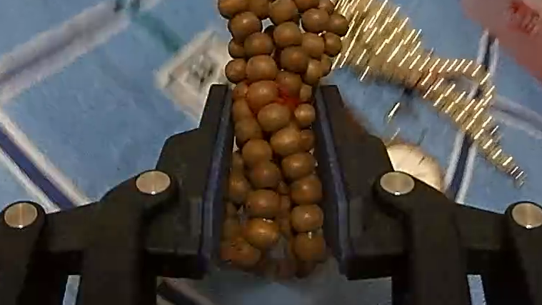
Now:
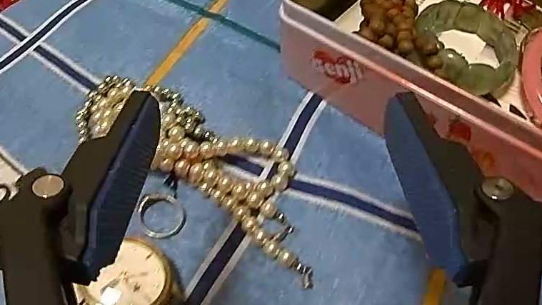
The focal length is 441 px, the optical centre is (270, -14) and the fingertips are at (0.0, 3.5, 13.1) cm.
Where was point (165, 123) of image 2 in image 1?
[409, 40]
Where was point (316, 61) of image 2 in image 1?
[510, 10]
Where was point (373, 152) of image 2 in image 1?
[536, 89]
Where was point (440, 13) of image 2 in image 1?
out of view
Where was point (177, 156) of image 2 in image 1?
[423, 71]
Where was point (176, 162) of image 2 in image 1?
[422, 76]
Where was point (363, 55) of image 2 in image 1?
out of view
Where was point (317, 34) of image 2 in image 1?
out of view
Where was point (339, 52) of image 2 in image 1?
[529, 7]
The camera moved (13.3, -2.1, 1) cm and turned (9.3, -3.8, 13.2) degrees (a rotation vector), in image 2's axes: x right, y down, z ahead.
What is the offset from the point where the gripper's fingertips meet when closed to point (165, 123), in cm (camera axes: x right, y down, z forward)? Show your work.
Same point in image 1: (409, 40)
Lens distortion: small
Without the rotation = (409, 40) rotated by (-9.3, 3.8, -13.2) degrees = (464, 77)
Shift in x = 464 - 165 = 299 px
Pixels from centre = 464 - 270 = 194 px
Depth = (focal length × move right - pixels from centre × move ahead) / shift = (441 × 13.3 - 194 × 1) / 299 = (5865.3 - 194) / 299 = 5671.3 / 299 = 19.0 cm
Right of the camera ≈ -4.8 cm
Down from the camera ≈ 6.3 cm
From the fingertips = (right, down, depth) - fingertips = (-4.8, 6.3, 19.0) - (0.0, 3.5, 13.1) = (-4.8, 2.8, 5.9) cm
Between the fingers? no
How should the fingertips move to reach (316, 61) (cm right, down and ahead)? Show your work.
Same point in image 1: (510, 10)
Lens distortion: too large to triangulate
Estimated depth ≈ 20.5 cm
Right of the camera = (x - centre x) × depth / focal length = (316 - 270) × 20.5 / 441 = 2.1 cm
Down from the camera = (y - centre y) × depth / focal length = (61 - (-14)) × 20.5 / 441 = 3.5 cm
From the fingertips = (right, down, depth) - fingertips = (2.1, 3.5, 20.5) - (0.0, 3.5, 13.1) = (2.1, 0.0, 7.4) cm
Between the fingers? no
